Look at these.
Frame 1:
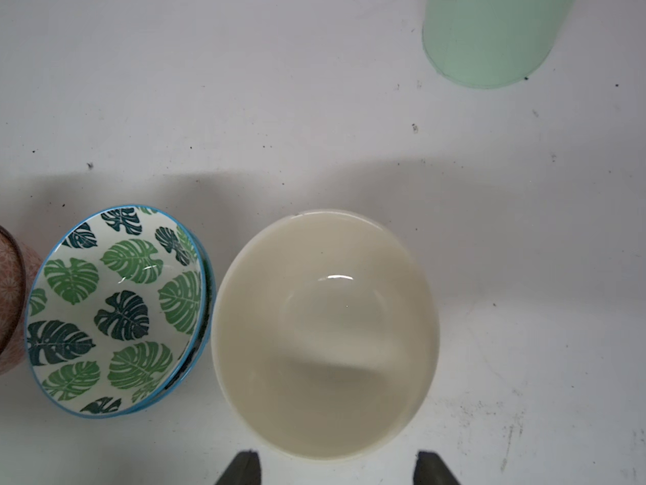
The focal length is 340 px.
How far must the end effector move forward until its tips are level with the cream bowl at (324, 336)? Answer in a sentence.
The cream bowl at (324, 336) is 11.8 cm ahead.
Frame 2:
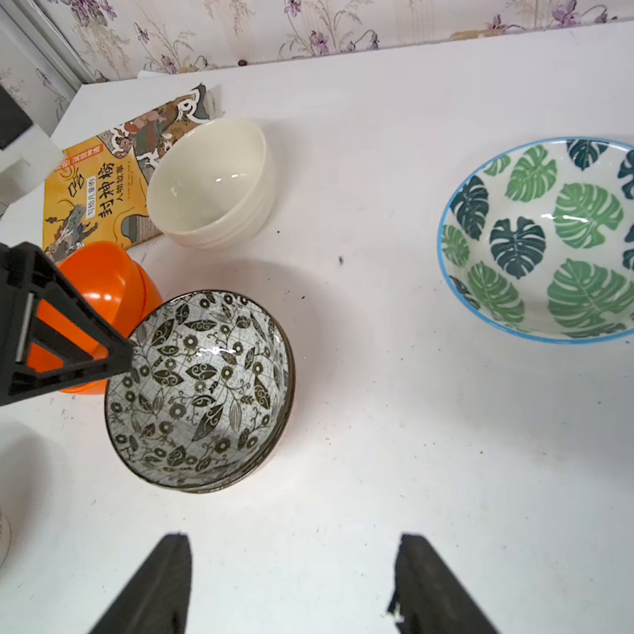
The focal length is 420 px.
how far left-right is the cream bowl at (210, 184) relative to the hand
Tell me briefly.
7.3 cm left, roughly.
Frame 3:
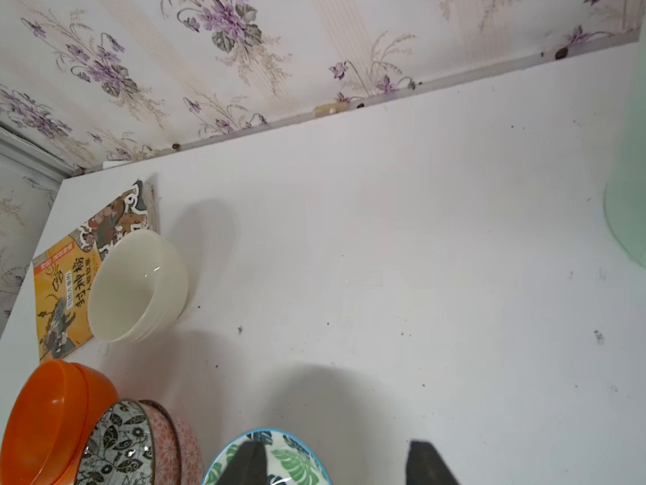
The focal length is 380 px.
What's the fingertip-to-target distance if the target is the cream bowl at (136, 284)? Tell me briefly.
Looks like 41.5 cm.
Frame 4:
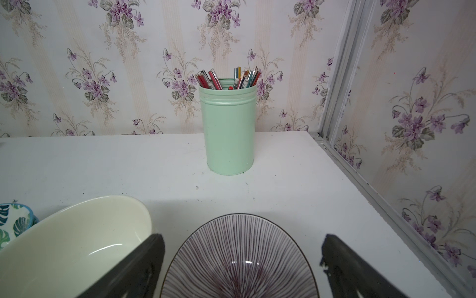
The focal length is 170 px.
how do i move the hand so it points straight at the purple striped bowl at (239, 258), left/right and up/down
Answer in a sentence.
You'd go 0.1 cm left and 8.4 cm down.
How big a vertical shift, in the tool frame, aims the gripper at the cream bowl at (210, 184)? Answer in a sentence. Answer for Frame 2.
Move 1.8 cm up.
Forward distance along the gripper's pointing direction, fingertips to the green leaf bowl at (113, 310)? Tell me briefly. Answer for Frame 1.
Looks like 15.4 cm.
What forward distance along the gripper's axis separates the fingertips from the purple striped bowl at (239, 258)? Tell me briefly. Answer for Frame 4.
4.4 cm in the pointing direction.
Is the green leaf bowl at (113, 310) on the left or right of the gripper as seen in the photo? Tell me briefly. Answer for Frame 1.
Left, as far as I can tell.
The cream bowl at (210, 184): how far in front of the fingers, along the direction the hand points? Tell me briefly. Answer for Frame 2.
Close to 34.6 cm.
